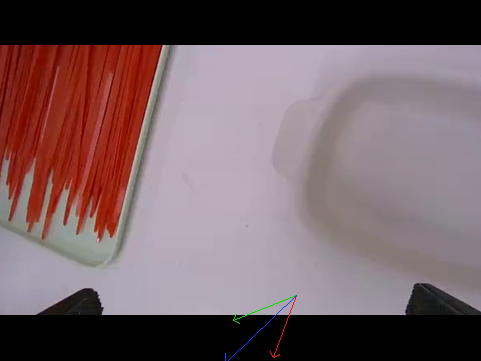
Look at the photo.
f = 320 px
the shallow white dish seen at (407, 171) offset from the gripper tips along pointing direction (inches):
6.6
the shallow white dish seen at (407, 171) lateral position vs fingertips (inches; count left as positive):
-4.8
